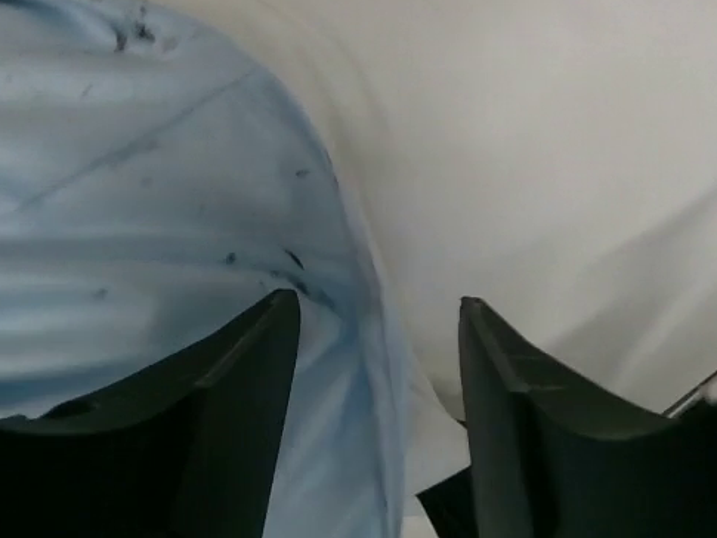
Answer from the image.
Prompt: Distance of the spot at <565, 386> from camera < 5 cm?
Response: Nope

Prompt: In terms of depth, which comes first from the camera: the spot at <685, 336> or the spot at <537, 484>?
Response: spot at <537, 484>

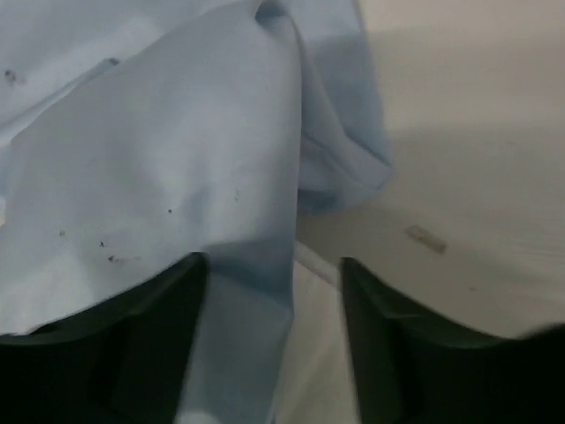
Prompt: Distance of the spot at <84, 279> from camera < 20 cm?
Response: Yep

Prompt: In terms of depth, which comes first from the camera: the spot at <50, 145> or the spot at <197, 256>?
Response: spot at <197, 256>

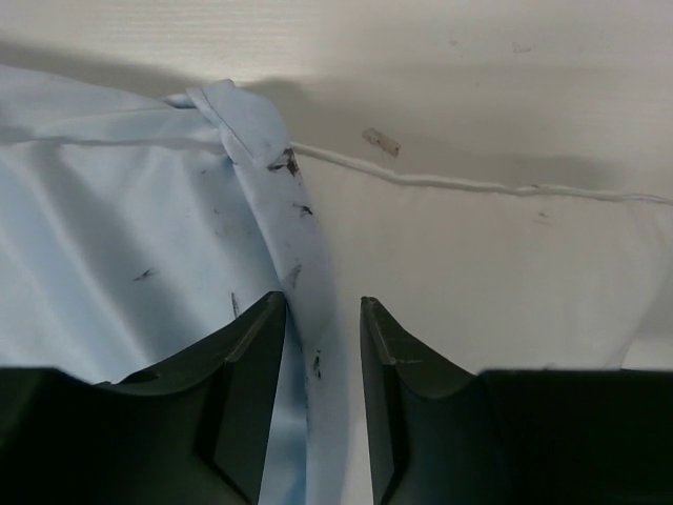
Prompt: Distance of the spot at <122, 25> from camera < 60 cm?
Response: Yep

Prompt: In terms of depth, which comes first from the camera: the spot at <562, 164> or the spot at <167, 215>?
Response: spot at <167, 215>

